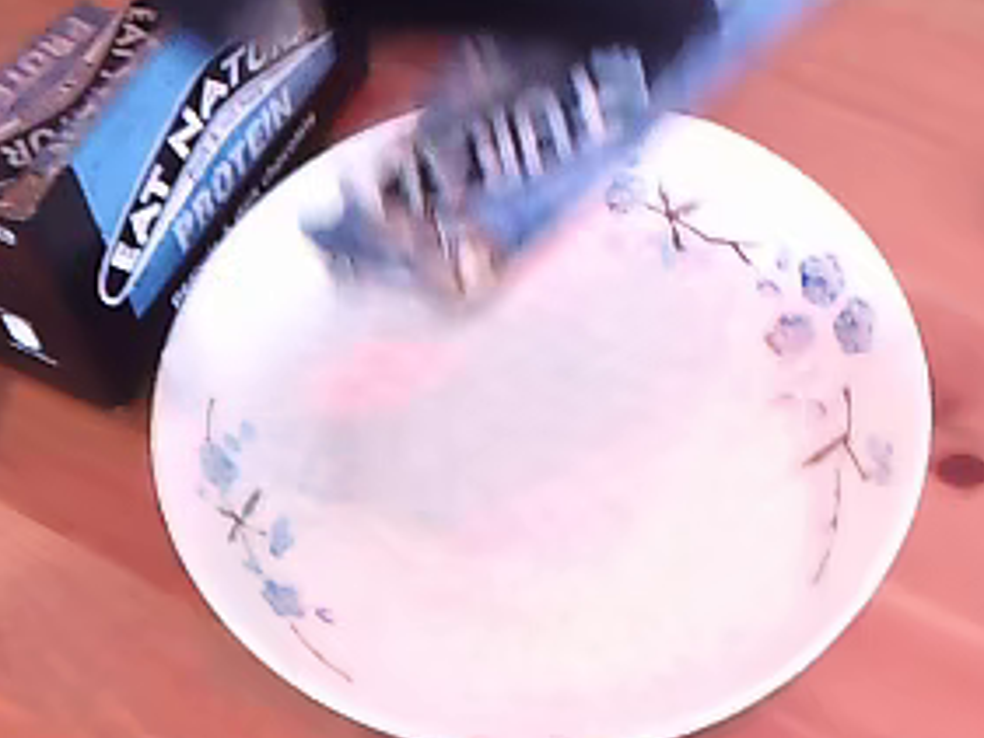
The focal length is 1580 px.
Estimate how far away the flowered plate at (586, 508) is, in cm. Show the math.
Actual size: about 19.0 cm
Edge pixels: (155, 444), (925, 434)
Size in the image = sqrt((925 - 155)^2 + (444 - 434)^2) = 770 px
Depth = focal length * actual size / size in the image = 1580 * 19.0 / 770 = 39.0 cm
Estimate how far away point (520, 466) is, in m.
0.416
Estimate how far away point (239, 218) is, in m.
0.451
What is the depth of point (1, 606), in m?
0.412
